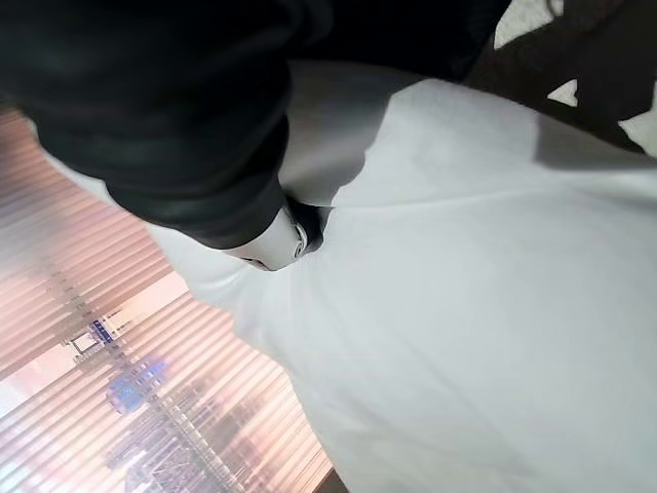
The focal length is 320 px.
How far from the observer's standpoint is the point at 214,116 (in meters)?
0.066

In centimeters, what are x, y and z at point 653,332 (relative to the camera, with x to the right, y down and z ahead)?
(13.8, 2.8, 12.9)

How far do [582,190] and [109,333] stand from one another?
44.27 inches

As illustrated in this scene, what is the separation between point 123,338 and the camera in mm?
982

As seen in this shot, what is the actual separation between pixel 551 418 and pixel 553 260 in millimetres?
55

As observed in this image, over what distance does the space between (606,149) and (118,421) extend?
44.06 inches

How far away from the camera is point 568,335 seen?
110mm

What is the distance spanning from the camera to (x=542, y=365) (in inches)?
4.44

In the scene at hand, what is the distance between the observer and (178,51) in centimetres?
5.3

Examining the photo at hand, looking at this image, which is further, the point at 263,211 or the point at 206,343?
the point at 206,343

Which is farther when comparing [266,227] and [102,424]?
[102,424]

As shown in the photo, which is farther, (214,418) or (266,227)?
(214,418)

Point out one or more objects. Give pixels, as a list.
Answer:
- cloth (472, 297)

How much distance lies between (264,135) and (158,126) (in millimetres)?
24

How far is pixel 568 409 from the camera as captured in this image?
0.363ft

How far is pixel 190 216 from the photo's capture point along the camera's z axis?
0.089m

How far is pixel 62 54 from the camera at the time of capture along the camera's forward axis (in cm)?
4.6

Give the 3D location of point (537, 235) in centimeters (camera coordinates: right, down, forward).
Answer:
(7.9, -0.9, 11.4)
